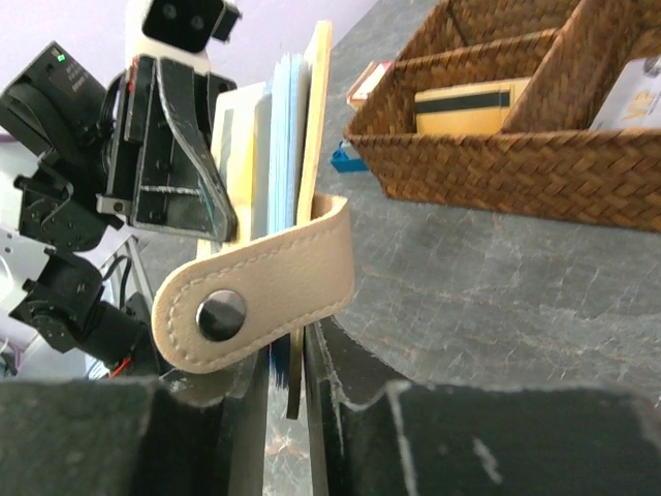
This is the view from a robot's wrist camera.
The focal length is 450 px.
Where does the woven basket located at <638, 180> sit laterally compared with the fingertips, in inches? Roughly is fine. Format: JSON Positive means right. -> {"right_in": 7}
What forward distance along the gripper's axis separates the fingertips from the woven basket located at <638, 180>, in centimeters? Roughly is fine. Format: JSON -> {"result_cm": 9}
